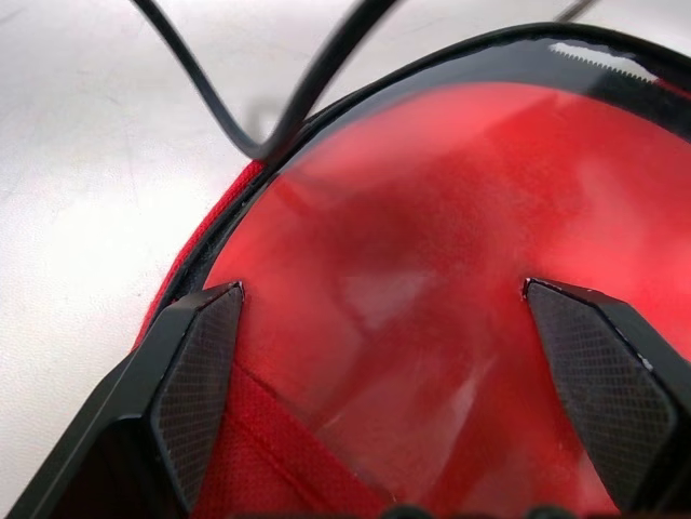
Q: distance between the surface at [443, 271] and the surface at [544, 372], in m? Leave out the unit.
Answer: 0.032
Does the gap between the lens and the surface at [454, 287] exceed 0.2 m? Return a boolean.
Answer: False
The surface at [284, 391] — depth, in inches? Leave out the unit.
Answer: 3.7
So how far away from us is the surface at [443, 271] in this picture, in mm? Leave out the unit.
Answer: 107
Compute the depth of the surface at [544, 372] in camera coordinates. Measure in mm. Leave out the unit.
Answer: 94
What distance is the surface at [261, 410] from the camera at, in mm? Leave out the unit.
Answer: 89
